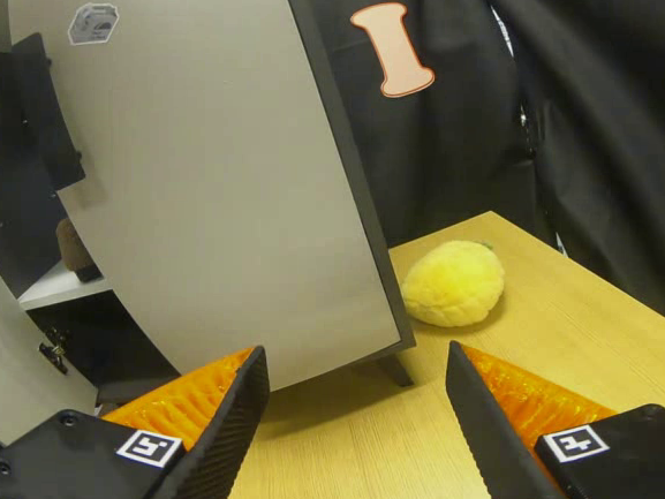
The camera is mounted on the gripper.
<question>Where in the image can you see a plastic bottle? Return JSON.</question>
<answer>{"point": null}</answer>
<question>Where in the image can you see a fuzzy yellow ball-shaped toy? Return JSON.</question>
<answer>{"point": [454, 284]}</answer>
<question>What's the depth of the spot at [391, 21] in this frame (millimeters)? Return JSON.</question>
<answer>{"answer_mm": 750}</answer>
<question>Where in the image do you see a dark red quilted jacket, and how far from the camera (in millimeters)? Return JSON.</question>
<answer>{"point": null, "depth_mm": null}</answer>
